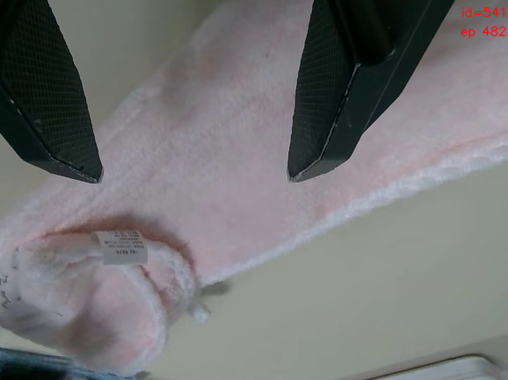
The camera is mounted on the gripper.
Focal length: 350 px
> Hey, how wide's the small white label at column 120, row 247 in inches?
0.8
